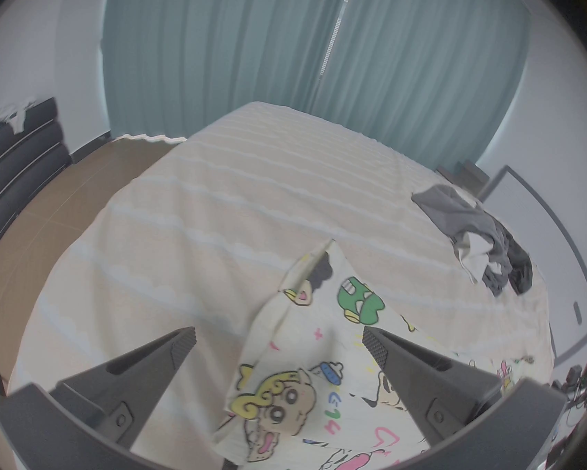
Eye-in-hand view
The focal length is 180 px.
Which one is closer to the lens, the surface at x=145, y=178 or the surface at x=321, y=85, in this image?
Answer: Looks like the surface at x=145, y=178.
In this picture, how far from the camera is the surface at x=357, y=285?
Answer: Its depth is about 16.6 cm.
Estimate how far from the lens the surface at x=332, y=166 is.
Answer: I'd estimate 41.8 cm.
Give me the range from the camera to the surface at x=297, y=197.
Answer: Looks like 27.9 cm.
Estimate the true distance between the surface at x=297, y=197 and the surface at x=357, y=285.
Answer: I'd say 16.6 cm.
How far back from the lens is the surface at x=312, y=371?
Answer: About 9.8 cm from the camera.
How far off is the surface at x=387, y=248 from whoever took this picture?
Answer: 26.2 cm, roughly.
